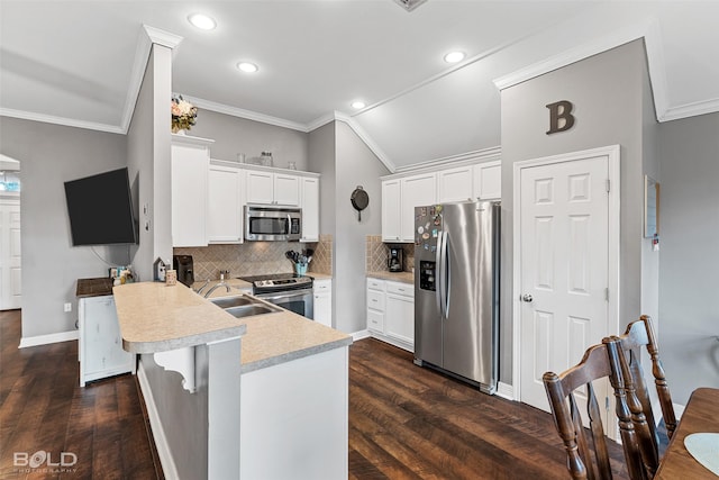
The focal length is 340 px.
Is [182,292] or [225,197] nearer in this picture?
[182,292]

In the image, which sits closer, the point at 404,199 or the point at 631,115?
the point at 631,115

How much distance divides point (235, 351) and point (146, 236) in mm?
2095

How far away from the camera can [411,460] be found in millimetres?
2150

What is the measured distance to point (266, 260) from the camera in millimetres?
4562

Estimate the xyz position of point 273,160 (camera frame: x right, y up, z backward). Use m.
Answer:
(-1.17, 1.09, -4.62)

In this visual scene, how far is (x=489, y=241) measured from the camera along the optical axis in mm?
3016

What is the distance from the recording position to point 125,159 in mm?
4727

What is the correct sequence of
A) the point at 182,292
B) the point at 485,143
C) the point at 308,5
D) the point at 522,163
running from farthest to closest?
the point at 485,143 → the point at 522,163 → the point at 308,5 → the point at 182,292

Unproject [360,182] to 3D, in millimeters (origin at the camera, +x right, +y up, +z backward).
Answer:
(8, 787, -4664)

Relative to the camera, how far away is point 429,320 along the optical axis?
3.56 m

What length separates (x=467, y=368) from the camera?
10.4ft

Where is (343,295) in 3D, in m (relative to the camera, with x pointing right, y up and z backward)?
(-0.21, -0.72, -4.44)

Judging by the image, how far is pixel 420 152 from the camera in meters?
4.48

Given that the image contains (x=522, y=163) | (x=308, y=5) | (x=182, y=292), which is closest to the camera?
(x=182, y=292)

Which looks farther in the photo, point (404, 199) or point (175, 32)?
point (404, 199)

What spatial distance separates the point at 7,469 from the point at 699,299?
4995mm

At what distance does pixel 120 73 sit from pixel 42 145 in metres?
2.10

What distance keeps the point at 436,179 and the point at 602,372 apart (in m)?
3.25

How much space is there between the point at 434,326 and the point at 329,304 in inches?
56.9

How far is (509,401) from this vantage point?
9.53ft

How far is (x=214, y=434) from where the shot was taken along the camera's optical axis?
1.24 meters

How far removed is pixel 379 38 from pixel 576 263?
2.31m
